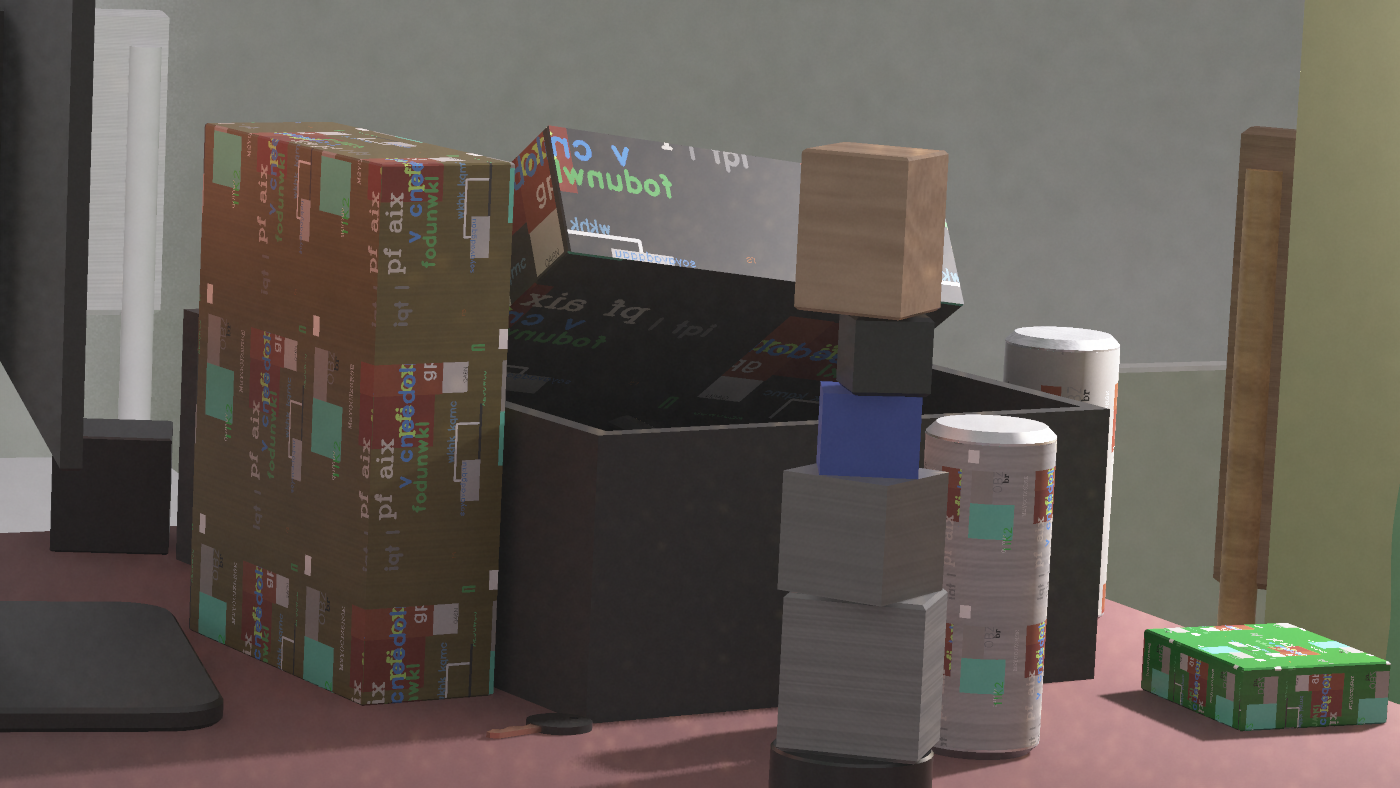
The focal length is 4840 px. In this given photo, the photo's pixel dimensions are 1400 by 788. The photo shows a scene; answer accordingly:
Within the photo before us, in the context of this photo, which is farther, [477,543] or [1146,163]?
[1146,163]

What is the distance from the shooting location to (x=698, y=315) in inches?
83.76

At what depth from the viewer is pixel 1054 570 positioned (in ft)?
6.902

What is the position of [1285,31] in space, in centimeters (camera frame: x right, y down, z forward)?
(60.3, -37.3, 498.8)

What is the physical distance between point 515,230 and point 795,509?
18.85 inches

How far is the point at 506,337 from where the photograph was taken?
2.009 m

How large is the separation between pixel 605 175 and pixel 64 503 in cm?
37.1

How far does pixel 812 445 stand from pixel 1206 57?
2998 mm

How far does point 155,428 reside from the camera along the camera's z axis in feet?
7.650

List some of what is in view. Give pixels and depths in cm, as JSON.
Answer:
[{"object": "block", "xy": [868, 434], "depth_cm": 163.3}]

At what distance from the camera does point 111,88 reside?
13.627ft

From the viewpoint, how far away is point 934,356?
4.918 m

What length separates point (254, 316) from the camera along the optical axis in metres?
2.070

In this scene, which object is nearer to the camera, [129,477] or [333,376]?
[333,376]

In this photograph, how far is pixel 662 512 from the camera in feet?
6.531

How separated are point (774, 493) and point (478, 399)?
5.10 inches

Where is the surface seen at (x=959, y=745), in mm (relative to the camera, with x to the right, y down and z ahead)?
(104, 142, 1950)
